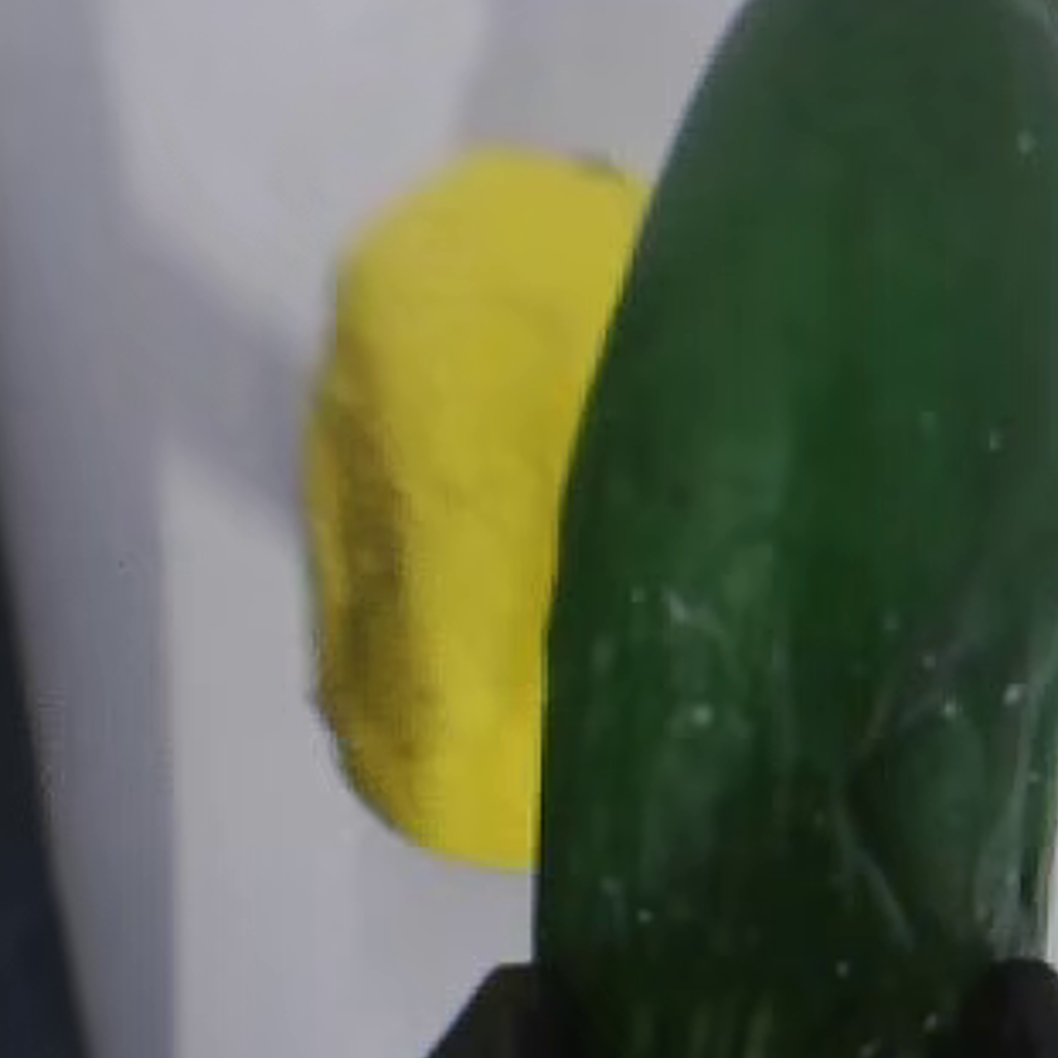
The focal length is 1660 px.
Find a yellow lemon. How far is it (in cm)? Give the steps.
Location: (450, 590)
Edges: (391, 820), (507, 149)
Size in the image = √((507 − 391)² + (820 − 149)²) = 681 px
Real size ≈ 6.2 cm
Depth = focal length × real size ÷ size in the image = 1660 × 6.2 ÷ 681 = 15.1 cm
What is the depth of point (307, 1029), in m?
0.222
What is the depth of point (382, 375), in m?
0.142
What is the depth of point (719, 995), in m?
0.104
